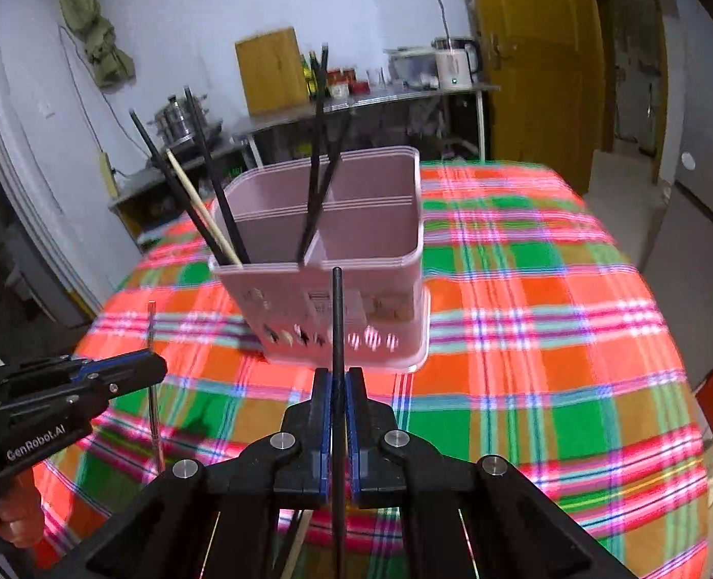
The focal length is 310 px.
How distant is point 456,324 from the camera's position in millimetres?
263

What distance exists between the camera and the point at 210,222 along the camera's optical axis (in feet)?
0.687

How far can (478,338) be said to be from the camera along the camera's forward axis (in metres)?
0.246

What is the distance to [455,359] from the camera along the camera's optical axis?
23.8 cm

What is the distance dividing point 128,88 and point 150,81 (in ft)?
0.485

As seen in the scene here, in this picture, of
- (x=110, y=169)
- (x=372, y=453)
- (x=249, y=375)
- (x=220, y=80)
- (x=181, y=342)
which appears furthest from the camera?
(x=220, y=80)

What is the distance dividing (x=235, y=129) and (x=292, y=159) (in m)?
0.352

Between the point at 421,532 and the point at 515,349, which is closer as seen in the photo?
the point at 421,532

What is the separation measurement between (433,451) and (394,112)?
170.4 cm

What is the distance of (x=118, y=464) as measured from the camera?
0.200 m

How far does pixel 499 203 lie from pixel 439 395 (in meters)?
0.277

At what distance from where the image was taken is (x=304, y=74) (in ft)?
4.244

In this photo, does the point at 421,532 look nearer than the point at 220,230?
Yes

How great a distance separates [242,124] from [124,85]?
82.5cm

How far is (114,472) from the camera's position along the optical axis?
19.3 centimetres

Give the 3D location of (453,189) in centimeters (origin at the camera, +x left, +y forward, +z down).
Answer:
(-14.6, 44.0, -15.0)

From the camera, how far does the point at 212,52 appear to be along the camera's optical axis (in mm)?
1147

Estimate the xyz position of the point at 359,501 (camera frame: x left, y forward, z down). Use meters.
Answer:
(-0.001, 0.065, 0.052)

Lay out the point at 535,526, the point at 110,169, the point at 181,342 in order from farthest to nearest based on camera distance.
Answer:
the point at 110,169, the point at 181,342, the point at 535,526

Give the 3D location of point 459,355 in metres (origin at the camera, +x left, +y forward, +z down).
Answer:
(-0.083, 0.240, 0.053)

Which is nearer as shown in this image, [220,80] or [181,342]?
[181,342]

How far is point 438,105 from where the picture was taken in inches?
56.01

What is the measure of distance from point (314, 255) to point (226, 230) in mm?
77
